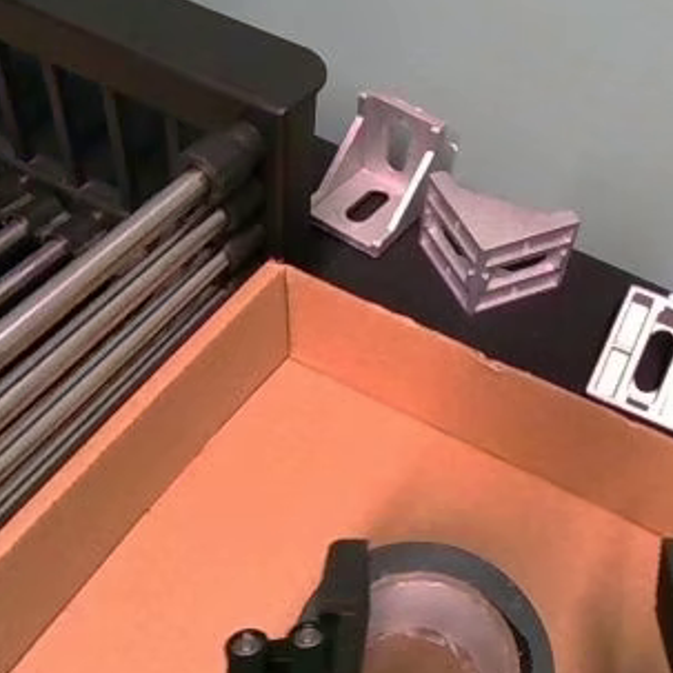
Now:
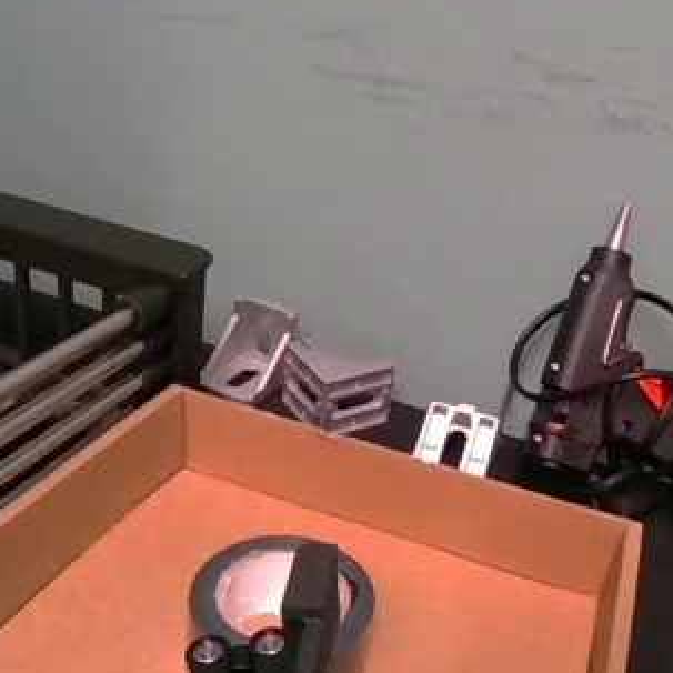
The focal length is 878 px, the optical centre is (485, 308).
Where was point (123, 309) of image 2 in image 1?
[193, 172]
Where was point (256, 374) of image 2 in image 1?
[386, 200]
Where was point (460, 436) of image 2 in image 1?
[668, 338]
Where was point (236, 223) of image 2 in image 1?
out of view
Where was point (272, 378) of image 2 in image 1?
[406, 215]
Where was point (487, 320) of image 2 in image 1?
out of view
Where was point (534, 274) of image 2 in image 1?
out of view
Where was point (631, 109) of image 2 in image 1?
out of view
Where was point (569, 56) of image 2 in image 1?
out of view
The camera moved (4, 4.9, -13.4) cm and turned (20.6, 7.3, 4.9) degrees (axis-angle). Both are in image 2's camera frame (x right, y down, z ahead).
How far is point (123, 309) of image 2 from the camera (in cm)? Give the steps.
Same point in image 1: (193, 172)
Lens distortion: small
Corrected for the turn = (193, 172) rotated by (-20.6, -7.3, -4.9) degrees = (59, 525)
Parallax in y = 525 - 309 = 216 px
Pixels from centre = 525 - 308 = 217 px
Depth = (focal length * move down - pixels from centre * move ahead) / parallax = (878 * 4.9 - 217 * (-13.4)) / 216 = (4302.2 - (-2907.8)) / 216 = 7210 / 216 = 33.4 cm
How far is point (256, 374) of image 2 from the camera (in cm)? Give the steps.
Same point in image 1: (386, 200)
Lens distortion: small
Corrected for the turn = (386, 200) rotated by (-20.6, -7.3, -4.9) degrees = (270, 536)
Parallax in y = 536 - 374 = 162 px
Pixels from centre = 536 - 308 = 228 px
Depth = (focal length * move down - pixels from centre * move ahead) / parallax = (878 * 4.9 - 228 * (-13.4)) / 162 = (4302.2 - (-3055.2)) / 162 = 7357.4 / 162 = 45.4 cm
